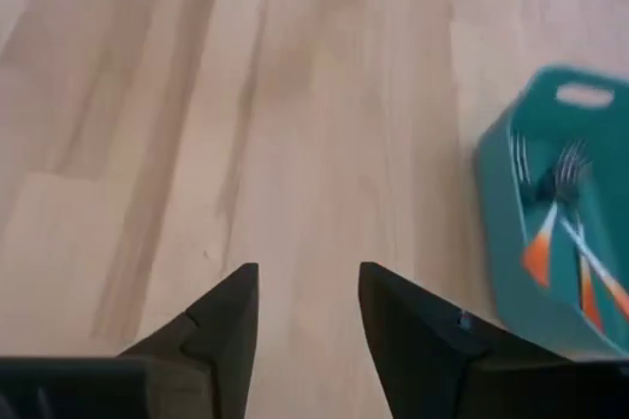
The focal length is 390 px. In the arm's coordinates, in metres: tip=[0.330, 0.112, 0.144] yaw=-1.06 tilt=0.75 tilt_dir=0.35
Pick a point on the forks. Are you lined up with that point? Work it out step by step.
Forks: pixel (591, 255)
Spot straight below the gripper: (254, 327)
Gap right in the picture ≈ 0.265 m
Gap up in the picture ≈ 0.057 m
Picture right, in the arm's axes = (cos(yaw), sin(yaw)) = (cos(-1.06), sin(-1.06)) = (0.489, -0.872)
Picture up, in the arm's axes = (-sin(yaw), cos(yaw)) = (0.872, 0.489)
Move = gap right × picture right + gap up × picture up = 0.265 × (0.489, -0.872) + 0.057 × (0.872, 0.489) = (0.179, -0.203) m
Goal = tip + move = (0.330, 0.112) + (0.179, -0.203) = (0.509, -0.091) m
Length of the move = √(0.179² + (-0.203)²) = 0.271 m
Lined up (within 0.02 m)? 0.271 ≥ 0.02, so no
